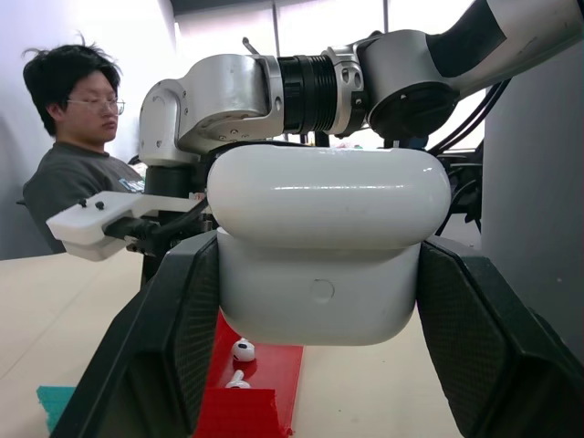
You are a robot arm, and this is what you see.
(1) From this vantage point, how far off is the person @ (78, 154) (meters)? Roughly is fine.
Solution: About 0.91 meters
(2) From this vantage point, how far off is the case @ (323, 245) (meters)? Roughly is fine.
Solution: About 0.08 meters
(3) From this vantage point, how far off is pixel (247, 78) (meters)? Roughly is fine.
Solution: About 0.25 meters
(4) From this vantage point, how far off is pixel (476, 58) (meters)? Roughly is fine.
Solution: About 0.25 meters
